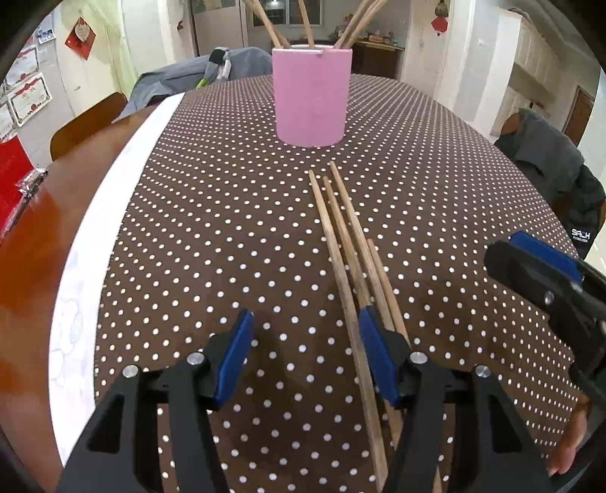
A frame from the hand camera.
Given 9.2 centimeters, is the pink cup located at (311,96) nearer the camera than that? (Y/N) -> N
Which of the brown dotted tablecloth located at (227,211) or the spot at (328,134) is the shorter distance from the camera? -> The brown dotted tablecloth located at (227,211) is closer to the camera.
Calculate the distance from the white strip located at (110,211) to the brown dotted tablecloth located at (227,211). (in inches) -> ~5.7 inches
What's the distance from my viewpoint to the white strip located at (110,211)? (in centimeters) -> About 17.9 centimeters from the camera.
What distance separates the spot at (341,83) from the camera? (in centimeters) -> Approximately 17.7 centimeters.
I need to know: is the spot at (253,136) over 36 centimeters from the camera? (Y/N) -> N
